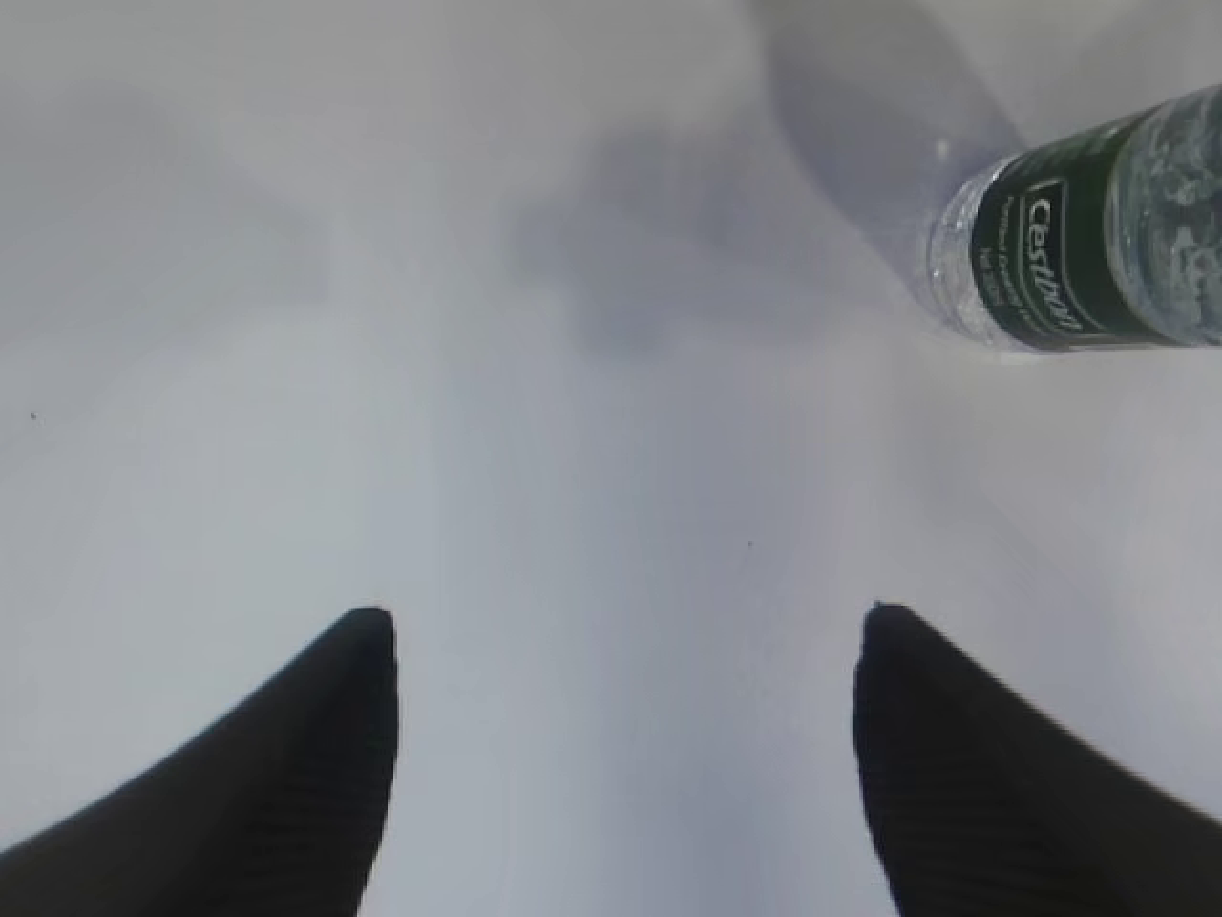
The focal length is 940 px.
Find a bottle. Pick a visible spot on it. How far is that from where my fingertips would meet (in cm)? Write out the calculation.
Where the fingertips would meet: at (628, 676), depth: about 12.0 cm
Bottle: at (1083, 243), depth: about 22.7 cm
Forward = object depth - fingertip depth = 22.7 - 12.0 = 10.7 cm
Right of the fingertips: about 11.1 cm
Down from the fingertips: about -7.6 cm
Total distance = sqrt(forward^2 + right^2 + down^2) = sqrt(10.7^2 + 11.1^2 + (-7.6)^2) = 17.2 cm
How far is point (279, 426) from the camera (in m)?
0.258
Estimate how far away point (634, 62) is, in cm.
27.3
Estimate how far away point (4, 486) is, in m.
0.245
